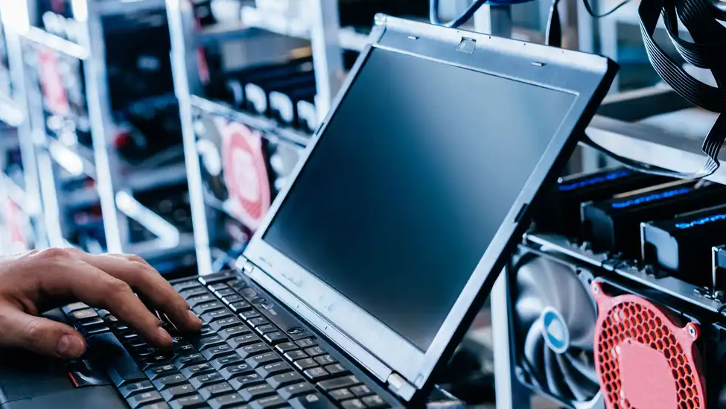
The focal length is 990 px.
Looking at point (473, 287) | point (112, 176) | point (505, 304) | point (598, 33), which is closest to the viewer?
point (473, 287)

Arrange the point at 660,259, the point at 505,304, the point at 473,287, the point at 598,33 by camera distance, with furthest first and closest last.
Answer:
the point at 598,33 → the point at 505,304 → the point at 660,259 → the point at 473,287

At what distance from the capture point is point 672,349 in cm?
82

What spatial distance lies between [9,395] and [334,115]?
0.40 meters

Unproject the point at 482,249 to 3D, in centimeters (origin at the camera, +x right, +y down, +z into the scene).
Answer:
(9, 3, 72)

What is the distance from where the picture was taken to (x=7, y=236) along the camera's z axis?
344 centimetres

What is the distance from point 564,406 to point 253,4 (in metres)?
1.08

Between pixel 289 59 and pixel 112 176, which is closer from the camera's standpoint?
pixel 289 59

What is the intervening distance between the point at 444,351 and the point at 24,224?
2.76 m

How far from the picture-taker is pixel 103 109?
2.34 metres

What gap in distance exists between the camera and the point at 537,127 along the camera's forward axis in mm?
725

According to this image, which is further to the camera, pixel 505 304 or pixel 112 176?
pixel 112 176

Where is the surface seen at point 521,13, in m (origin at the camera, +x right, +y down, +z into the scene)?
(0.25, -0.30, 1.58)

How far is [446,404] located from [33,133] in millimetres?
2376

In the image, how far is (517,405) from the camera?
109cm

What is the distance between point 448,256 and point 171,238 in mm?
1669

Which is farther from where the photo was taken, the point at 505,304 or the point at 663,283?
the point at 505,304

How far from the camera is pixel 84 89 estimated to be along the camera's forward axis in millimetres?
2475

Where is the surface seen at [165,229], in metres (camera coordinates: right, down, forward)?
(-0.47, 0.06, 2.33)

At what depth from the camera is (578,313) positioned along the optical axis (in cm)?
94

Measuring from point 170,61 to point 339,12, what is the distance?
1.01 metres

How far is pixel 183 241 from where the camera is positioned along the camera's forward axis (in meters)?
2.36

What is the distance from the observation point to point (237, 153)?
172cm
